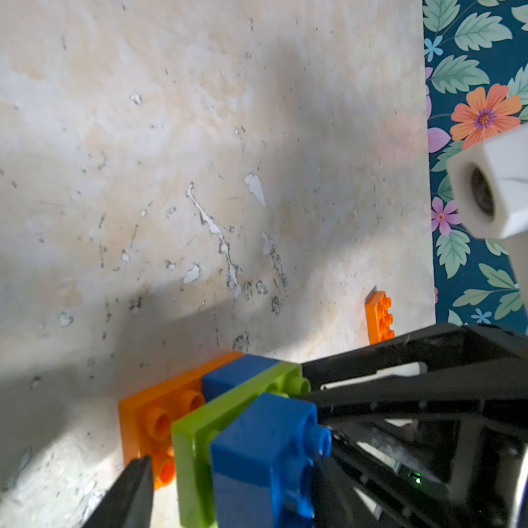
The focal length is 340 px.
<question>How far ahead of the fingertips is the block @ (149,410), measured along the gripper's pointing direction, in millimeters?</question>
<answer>24</answer>
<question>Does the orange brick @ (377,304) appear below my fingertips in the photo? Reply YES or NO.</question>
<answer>NO</answer>
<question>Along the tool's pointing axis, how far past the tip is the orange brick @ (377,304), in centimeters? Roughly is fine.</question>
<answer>21</answer>
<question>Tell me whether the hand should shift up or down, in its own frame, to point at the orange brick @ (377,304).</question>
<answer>down</answer>
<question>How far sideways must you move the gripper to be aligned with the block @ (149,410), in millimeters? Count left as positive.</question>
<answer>30</answer>
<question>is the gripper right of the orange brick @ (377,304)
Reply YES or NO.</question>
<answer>NO</answer>
